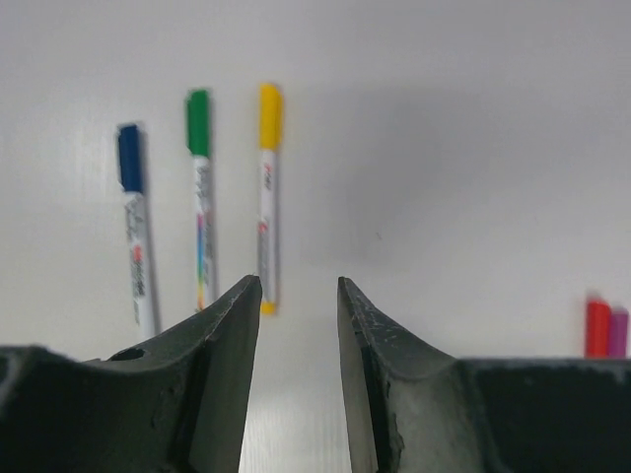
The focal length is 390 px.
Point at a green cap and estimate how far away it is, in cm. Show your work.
Pixel: (198, 113)
Edge pixels: (197, 90), (199, 155)
Apparent size = sqrt((199 - 197)**2 + (155 - 90)**2) = 65 px
Real size ~ 4.0 cm
Distance from the camera = focal length * real size / apparent size = 390 * 4.0 / 65 = 24.0 cm
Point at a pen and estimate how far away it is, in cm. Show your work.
Pixel: (270, 94)
Edge pixels: (268, 313), (271, 84)
Apparent size = sqrt((271 - 268)**2 + (313 - 84)**2) = 229 px
Real size ~ 14.2 cm
Distance from the camera = focal length * real size / apparent size = 390 * 14.2 / 229 = 24.2 cm
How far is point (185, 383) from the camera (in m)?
0.07
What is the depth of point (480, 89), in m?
0.26
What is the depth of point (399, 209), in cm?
24.9
